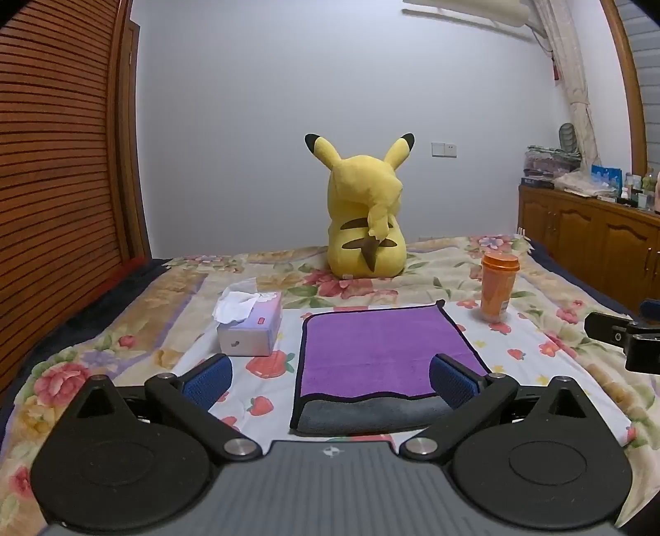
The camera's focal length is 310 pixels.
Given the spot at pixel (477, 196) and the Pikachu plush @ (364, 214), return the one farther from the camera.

the spot at pixel (477, 196)

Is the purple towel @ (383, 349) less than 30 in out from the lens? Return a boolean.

true

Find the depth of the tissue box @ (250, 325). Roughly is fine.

~19 in

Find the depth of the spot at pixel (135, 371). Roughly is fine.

~18 in

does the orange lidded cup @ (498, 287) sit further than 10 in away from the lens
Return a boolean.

true

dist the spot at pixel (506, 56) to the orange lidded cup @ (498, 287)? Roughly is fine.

~80 in

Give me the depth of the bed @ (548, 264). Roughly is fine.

~37 in

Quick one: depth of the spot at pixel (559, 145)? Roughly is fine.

~64 in

